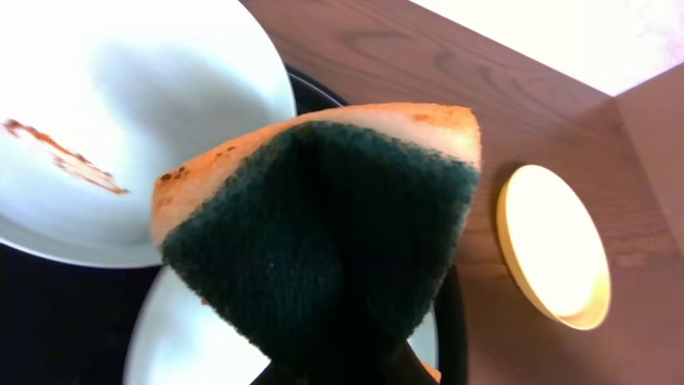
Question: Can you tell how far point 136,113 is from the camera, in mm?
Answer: 207 millimetres

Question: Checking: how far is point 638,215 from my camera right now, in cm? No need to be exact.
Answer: 59 centimetres

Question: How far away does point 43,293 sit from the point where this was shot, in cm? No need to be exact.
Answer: 16 centimetres

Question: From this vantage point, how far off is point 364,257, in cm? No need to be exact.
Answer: 6 centimetres

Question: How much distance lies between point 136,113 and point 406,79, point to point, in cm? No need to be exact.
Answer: 27 centimetres

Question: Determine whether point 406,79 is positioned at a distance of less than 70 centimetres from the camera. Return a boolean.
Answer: true

